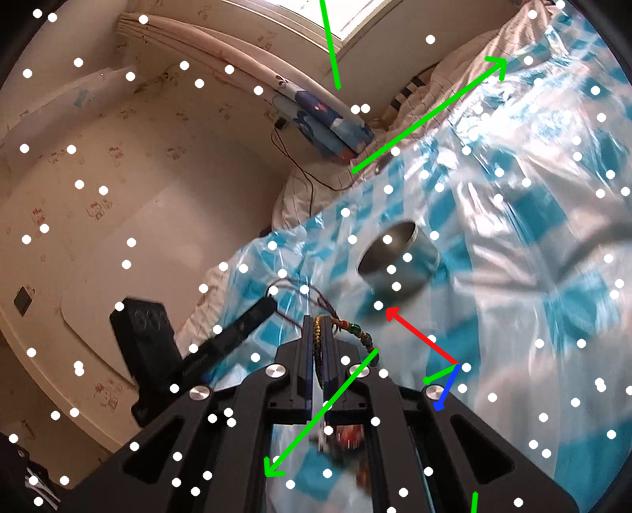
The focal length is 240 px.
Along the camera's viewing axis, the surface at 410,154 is 22 inches out.
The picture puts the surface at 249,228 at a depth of 45 inches.
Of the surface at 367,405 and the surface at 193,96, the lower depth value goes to the surface at 367,405.
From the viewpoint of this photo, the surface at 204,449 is 2 inches away.
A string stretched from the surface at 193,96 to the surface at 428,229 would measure 64 inches.
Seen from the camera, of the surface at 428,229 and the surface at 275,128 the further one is the surface at 275,128.
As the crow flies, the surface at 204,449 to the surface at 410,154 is 27 inches.
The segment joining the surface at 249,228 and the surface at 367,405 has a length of 45 inches.
